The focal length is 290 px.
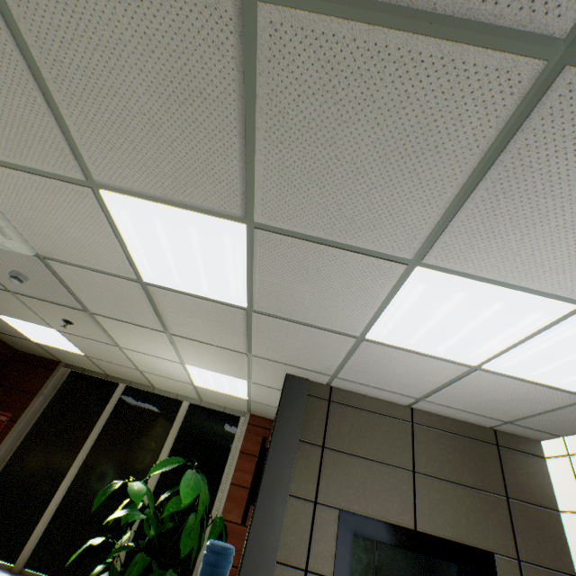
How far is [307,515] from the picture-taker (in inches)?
110

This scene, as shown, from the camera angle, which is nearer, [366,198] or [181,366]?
[366,198]

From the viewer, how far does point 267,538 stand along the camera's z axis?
8.64 ft

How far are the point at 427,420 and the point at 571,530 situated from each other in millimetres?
1553

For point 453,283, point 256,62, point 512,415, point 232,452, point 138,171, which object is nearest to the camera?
point 256,62

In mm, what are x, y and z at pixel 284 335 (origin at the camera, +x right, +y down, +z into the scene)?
(-30, 454, 2770)

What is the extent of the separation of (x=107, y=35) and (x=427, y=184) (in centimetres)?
144

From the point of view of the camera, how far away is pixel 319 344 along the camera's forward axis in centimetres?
276

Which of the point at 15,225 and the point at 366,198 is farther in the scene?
the point at 15,225

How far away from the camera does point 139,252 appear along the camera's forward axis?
7.32ft

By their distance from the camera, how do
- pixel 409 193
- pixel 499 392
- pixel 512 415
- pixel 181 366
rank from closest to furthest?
1. pixel 409 193
2. pixel 499 392
3. pixel 512 415
4. pixel 181 366

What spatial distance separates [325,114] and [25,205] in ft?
7.39

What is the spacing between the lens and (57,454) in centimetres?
519

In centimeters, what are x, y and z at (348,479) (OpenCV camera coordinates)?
(63, 199, 300)

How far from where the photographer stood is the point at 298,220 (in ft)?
5.36

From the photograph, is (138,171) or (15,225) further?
(15,225)

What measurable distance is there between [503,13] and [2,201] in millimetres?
3010

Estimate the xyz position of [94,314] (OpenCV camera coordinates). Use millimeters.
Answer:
(-2320, 319, 3461)

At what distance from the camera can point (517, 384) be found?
2.51 m

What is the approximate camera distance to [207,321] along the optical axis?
2920 millimetres

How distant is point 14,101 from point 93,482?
19.6 feet

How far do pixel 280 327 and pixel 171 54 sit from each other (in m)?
2.03

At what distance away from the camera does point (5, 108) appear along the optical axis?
1484 mm
